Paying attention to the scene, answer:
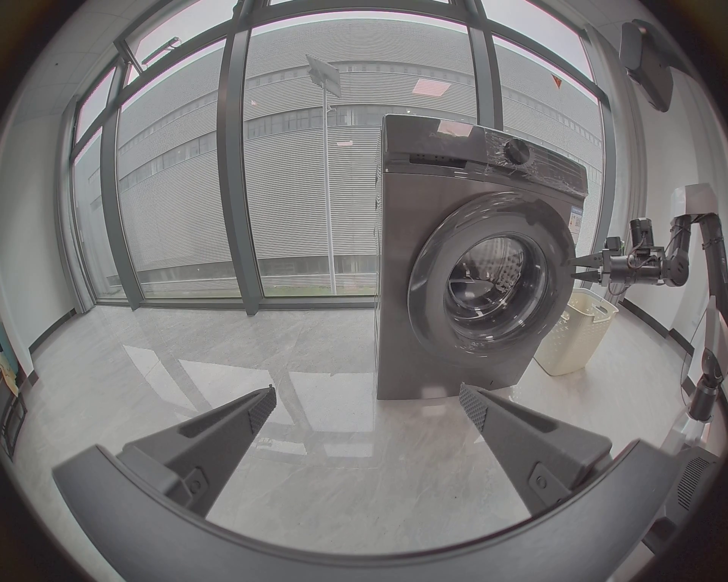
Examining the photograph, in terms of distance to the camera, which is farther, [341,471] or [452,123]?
[341,471]

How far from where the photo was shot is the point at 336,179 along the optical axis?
1005 millimetres

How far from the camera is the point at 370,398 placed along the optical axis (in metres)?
0.674

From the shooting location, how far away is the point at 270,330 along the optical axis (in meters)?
1.056

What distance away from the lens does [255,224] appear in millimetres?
1105

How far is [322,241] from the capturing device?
1.163 meters

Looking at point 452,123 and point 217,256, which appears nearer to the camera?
point 452,123

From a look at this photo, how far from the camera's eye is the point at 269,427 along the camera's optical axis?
0.548 m

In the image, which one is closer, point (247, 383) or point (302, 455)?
point (302, 455)

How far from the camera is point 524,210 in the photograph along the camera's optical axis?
365 millimetres

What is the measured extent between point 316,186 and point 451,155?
0.889 meters

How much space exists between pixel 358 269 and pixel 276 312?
614 mm

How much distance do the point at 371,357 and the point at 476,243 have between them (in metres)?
0.664

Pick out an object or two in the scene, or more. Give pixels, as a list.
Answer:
- basket (575,333)

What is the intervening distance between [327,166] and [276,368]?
3.494 feet

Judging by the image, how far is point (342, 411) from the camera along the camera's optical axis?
24.53 inches

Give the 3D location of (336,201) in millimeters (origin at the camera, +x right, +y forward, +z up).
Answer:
(-153, 1059, 509)

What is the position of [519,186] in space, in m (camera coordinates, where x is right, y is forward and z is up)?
(0.348, 0.335, 0.233)
